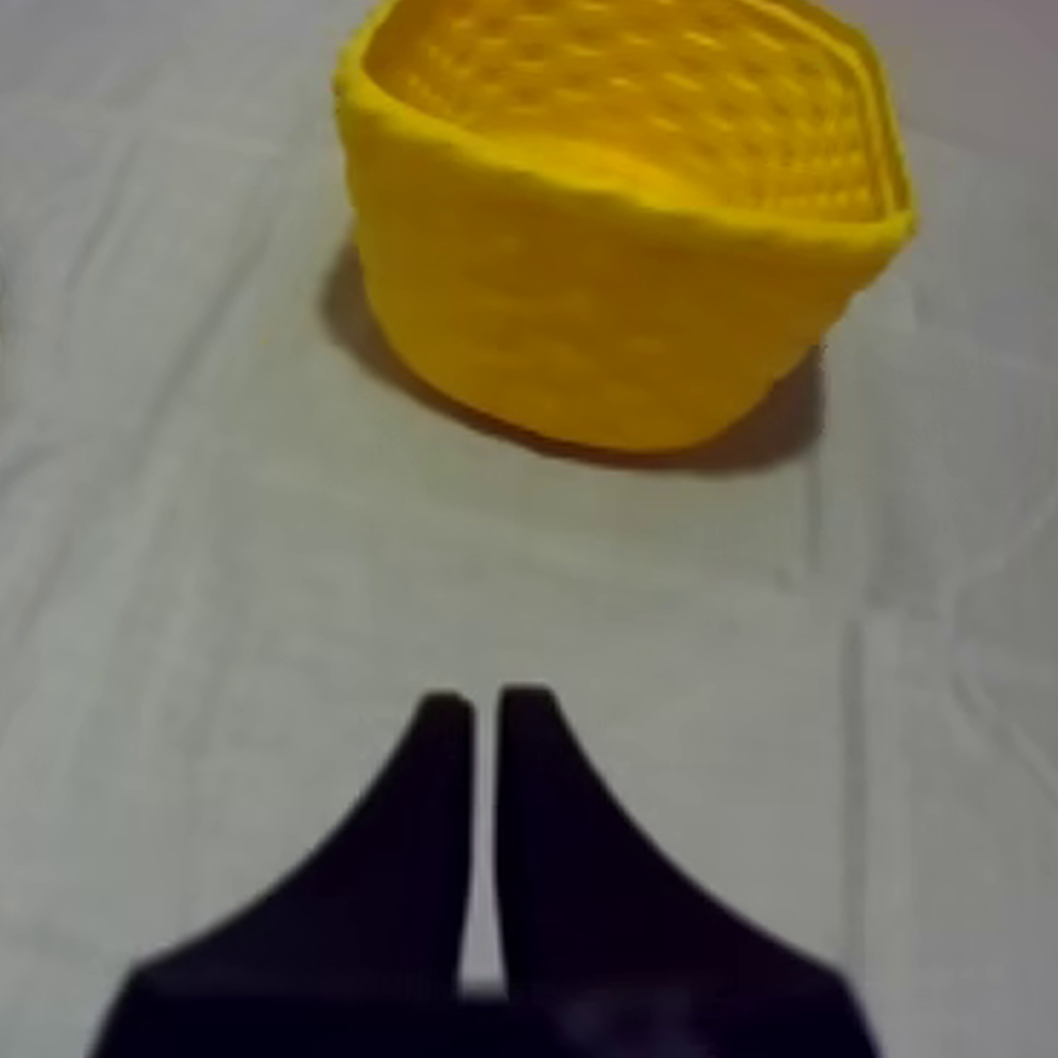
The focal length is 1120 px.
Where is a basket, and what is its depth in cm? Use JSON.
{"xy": [633, 196], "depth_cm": 28.1}
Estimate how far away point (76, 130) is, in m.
0.441
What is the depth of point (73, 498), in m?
0.317
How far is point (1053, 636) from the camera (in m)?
0.367
